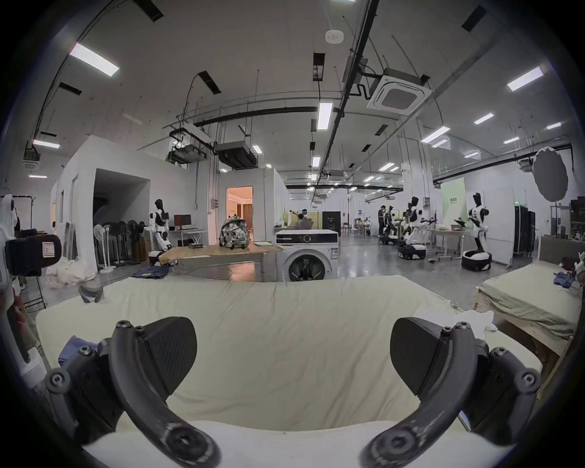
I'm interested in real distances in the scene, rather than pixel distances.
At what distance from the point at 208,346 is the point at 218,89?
5.872 m

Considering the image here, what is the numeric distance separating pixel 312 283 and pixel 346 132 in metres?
7.138

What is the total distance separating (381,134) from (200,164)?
740.5 cm

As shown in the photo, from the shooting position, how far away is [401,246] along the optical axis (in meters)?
3.644

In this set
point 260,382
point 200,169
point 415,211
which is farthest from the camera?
point 200,169

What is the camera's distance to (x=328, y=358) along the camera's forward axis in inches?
16.04

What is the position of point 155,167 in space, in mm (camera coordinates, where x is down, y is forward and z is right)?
(-2011, 3902, -4137)

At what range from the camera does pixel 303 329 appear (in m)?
0.563

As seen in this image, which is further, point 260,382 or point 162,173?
point 162,173

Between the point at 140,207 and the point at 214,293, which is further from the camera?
the point at 140,207

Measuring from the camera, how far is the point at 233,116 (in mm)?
3640

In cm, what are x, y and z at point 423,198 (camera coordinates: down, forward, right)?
(-117.8, 455.9, 431.9)

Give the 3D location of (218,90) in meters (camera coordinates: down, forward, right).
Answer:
(-4.222, 3.634, -2.166)

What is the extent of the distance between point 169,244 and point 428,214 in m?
7.384

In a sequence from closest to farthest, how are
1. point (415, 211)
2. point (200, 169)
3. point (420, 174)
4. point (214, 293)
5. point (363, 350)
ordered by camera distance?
point (363, 350) < point (214, 293) < point (415, 211) < point (420, 174) < point (200, 169)

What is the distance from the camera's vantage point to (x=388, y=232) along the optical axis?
219.66 inches

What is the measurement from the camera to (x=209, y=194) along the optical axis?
570.4 centimetres

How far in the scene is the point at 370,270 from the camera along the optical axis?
3010mm

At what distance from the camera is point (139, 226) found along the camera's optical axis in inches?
130.16

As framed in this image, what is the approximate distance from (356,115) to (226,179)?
5.399m

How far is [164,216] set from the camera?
10.672ft

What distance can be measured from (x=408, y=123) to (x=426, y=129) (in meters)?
0.875

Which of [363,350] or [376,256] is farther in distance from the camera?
[376,256]
